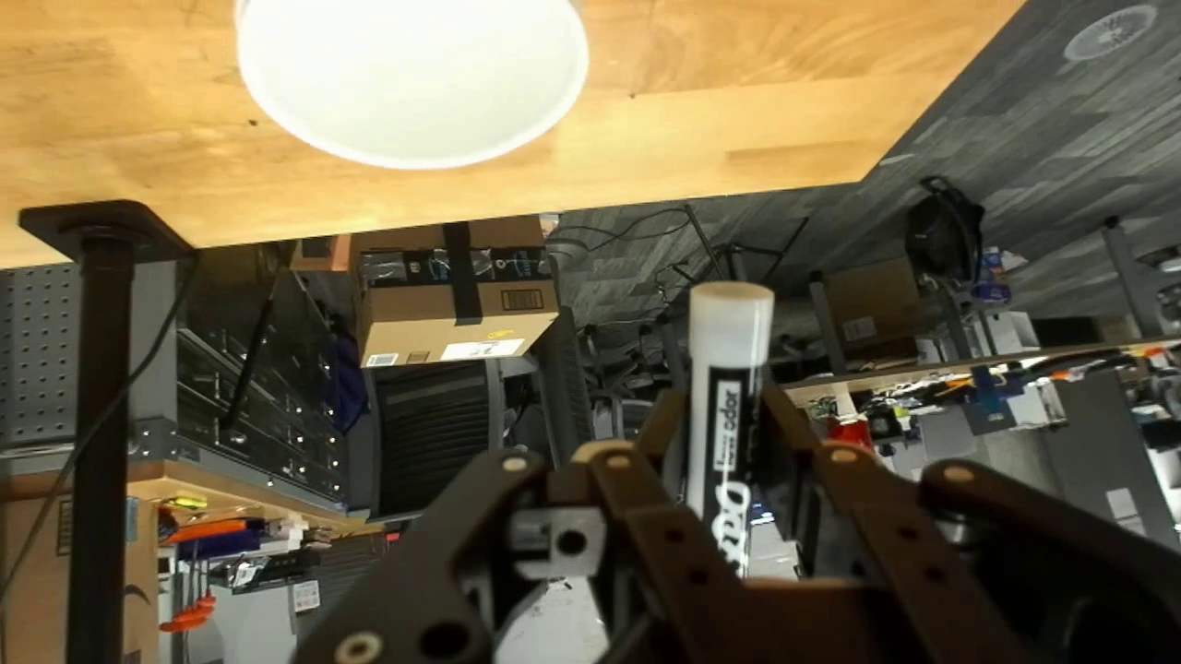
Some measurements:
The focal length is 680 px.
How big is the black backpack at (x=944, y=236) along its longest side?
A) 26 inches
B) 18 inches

B)

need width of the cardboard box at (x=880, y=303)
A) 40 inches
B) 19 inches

B)

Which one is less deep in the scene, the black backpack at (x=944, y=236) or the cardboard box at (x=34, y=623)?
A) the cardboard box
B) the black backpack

A)

